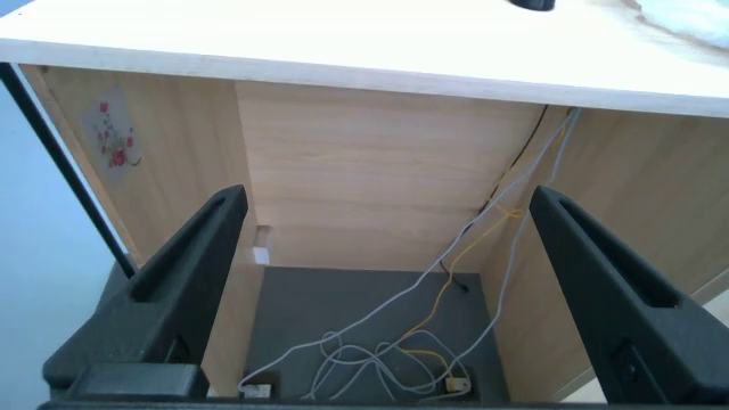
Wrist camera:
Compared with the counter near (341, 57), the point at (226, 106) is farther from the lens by 49.3 cm.
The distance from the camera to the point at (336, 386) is 105.9 cm.
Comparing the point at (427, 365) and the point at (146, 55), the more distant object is the point at (427, 365).
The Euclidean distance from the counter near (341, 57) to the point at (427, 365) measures 102.5 cm.
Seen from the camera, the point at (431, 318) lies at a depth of 120.3 cm.
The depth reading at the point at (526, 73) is 28.7 cm.
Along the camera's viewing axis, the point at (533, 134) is 92.2 cm out.
